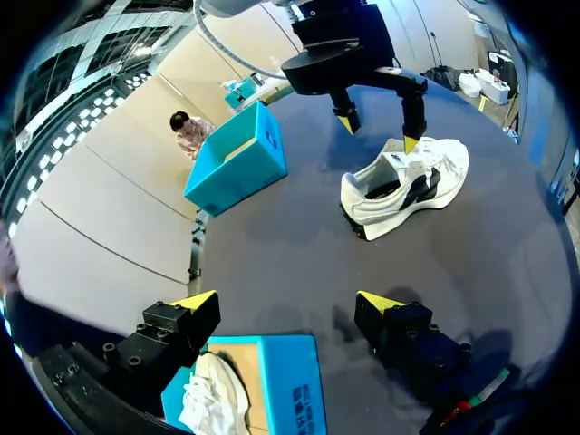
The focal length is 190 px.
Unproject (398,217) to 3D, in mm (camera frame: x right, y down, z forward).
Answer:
(185, -9, 285)

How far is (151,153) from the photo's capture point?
1784mm

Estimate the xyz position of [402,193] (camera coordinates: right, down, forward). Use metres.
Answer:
(0.167, -0.042, 0.241)

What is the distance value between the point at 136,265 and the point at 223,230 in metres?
1.320

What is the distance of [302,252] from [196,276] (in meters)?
1.813

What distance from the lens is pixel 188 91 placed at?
75.43 inches

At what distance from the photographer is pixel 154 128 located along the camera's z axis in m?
1.811

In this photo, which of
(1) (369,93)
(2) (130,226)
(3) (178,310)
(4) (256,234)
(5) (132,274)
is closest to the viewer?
(3) (178,310)

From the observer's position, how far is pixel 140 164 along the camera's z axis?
1.591 metres

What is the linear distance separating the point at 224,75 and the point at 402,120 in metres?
2.381

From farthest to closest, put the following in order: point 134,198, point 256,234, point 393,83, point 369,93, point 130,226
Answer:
1. point 134,198
2. point 130,226
3. point 369,93
4. point 256,234
5. point 393,83

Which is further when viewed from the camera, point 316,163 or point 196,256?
point 196,256

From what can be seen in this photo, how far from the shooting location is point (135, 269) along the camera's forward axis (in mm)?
1201

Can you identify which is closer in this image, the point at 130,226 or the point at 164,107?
the point at 130,226

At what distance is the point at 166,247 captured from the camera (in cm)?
162.8

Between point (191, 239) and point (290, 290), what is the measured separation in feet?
6.599

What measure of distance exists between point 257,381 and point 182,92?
302.0 centimetres

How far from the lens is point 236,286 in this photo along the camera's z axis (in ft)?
1.416

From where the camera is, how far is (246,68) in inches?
68.42

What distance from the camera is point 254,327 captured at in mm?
354

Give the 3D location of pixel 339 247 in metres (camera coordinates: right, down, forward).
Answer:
(0.095, 0.048, 0.346)

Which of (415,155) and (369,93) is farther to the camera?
(369,93)
